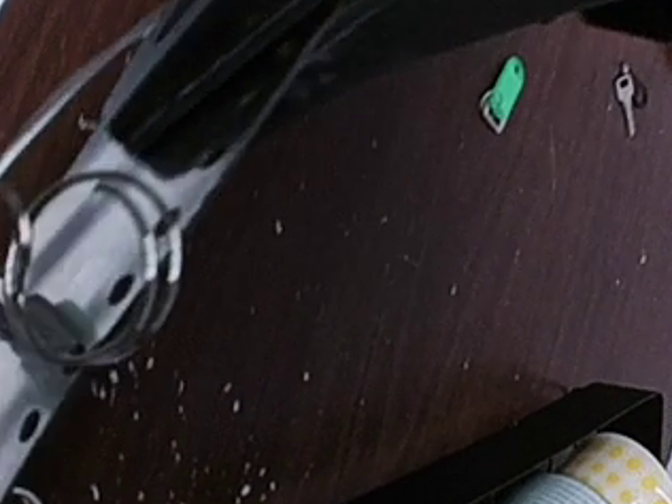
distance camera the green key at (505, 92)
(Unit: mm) 443mm.
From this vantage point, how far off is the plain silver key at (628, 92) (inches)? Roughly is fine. 23in.
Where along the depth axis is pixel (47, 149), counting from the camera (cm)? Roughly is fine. 26cm.
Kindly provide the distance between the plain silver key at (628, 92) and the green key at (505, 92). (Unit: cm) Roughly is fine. 20cm.
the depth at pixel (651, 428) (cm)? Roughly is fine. 46cm.
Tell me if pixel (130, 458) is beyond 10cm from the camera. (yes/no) Yes.
